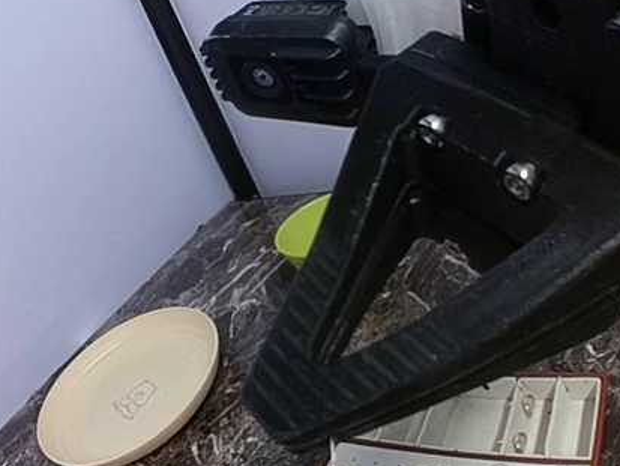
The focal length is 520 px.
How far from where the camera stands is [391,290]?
44.1cm

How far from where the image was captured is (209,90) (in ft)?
2.542

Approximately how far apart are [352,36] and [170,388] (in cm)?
37.7

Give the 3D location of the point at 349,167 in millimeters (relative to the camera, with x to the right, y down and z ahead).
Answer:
(8, -13, 103)

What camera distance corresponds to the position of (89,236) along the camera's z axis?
24.93 inches

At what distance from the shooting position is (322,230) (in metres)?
0.100

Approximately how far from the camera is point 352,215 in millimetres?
98

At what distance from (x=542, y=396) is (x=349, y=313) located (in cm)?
21.6

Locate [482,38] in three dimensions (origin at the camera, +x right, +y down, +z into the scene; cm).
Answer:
(3.8, -4.2, 10.3)

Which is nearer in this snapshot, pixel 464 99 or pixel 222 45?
pixel 464 99

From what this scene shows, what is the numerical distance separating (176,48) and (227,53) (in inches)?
25.50

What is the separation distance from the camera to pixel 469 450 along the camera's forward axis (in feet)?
0.826

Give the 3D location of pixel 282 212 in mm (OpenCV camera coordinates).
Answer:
(-35, -26, 673)

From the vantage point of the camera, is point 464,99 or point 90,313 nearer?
point 464,99

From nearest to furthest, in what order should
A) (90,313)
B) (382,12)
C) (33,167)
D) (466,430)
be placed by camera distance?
(382,12) < (466,430) < (33,167) < (90,313)

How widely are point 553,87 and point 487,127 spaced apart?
15mm

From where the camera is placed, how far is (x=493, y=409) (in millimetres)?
269

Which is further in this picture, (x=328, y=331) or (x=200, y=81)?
(x=200, y=81)

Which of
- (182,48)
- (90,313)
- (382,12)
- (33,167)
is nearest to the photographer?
(382,12)

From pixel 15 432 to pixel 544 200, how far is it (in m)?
0.568

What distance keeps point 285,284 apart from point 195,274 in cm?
15.1

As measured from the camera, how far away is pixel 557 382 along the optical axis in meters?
0.261

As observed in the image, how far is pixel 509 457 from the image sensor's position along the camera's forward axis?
23.6 cm
